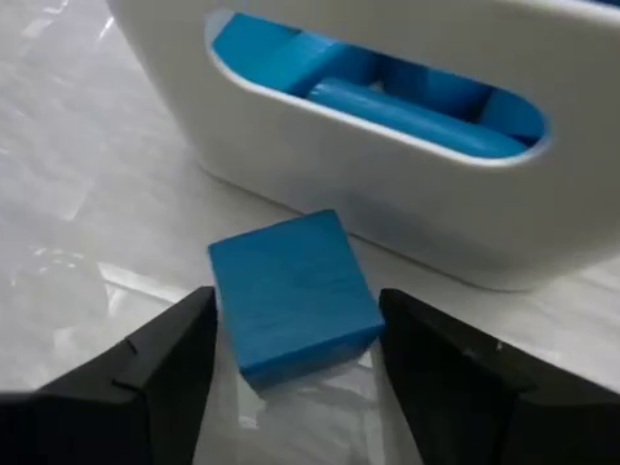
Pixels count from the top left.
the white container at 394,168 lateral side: right
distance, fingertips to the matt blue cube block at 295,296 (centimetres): 2.3
